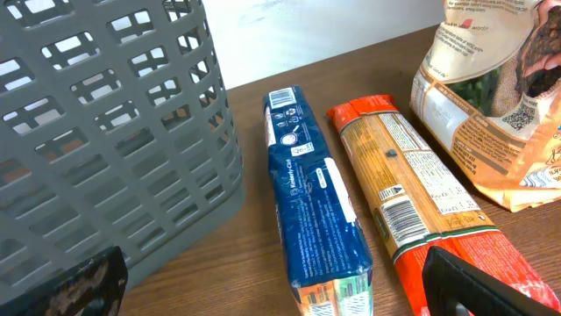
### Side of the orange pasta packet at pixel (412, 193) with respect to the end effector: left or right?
right

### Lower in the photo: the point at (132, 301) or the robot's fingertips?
the point at (132, 301)

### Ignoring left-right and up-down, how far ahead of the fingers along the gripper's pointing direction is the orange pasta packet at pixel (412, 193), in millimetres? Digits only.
147

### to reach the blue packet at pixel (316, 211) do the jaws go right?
yes

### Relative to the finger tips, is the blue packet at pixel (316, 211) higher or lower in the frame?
higher

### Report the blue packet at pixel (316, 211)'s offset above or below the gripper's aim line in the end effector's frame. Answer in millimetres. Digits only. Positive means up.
-55

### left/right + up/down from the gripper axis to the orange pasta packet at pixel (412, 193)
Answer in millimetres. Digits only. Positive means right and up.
[120, -64]

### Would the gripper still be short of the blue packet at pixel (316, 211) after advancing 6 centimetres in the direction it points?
yes

